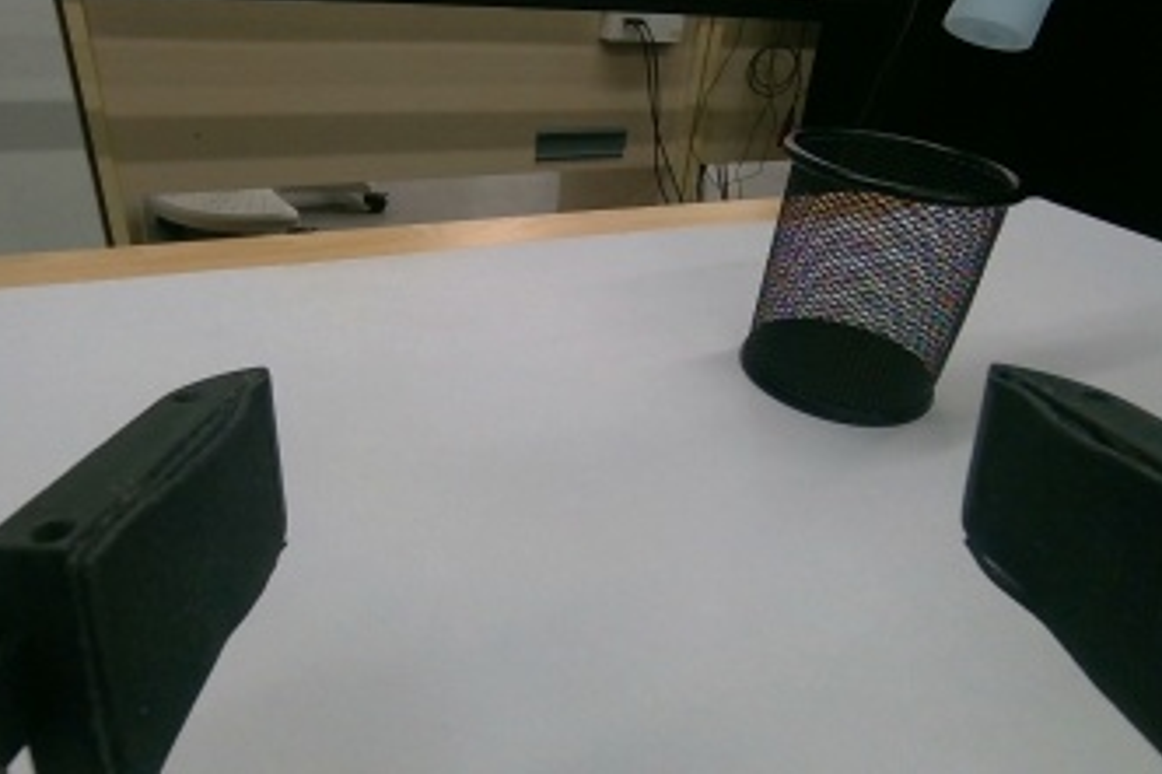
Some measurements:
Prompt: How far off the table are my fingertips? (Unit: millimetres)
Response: 102 mm

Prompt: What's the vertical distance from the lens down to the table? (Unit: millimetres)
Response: 164 mm

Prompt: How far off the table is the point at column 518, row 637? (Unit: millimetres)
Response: 0 mm

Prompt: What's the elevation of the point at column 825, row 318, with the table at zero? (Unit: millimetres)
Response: 40 mm

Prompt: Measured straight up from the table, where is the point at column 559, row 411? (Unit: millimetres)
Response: 0 mm

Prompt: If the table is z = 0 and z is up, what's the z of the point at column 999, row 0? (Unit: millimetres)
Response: 155 mm

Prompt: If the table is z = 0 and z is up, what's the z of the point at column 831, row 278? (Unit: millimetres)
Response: 57 mm

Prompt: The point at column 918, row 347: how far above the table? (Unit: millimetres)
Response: 35 mm

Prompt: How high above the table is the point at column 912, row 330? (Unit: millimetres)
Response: 43 mm

